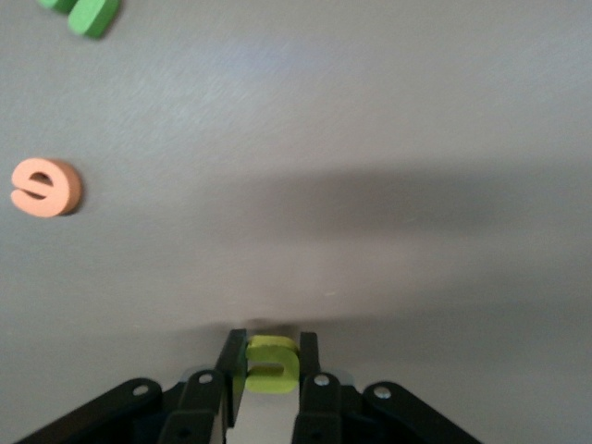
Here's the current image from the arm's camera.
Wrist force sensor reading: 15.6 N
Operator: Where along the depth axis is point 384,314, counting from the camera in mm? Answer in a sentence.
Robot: Point 384,314 has a depth from the camera of 168mm.
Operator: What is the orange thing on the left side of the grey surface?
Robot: A letter magnet, shaped like an e
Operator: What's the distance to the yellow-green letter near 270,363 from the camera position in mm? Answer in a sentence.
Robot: The photo places the yellow-green letter near 270,363 at a depth of 161mm.
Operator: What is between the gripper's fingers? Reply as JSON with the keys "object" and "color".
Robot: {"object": "letter magnet", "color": "yellow-green"}
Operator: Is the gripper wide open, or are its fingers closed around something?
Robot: Its fingers are closed in around a small object.
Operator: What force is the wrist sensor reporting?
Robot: 15.6 N
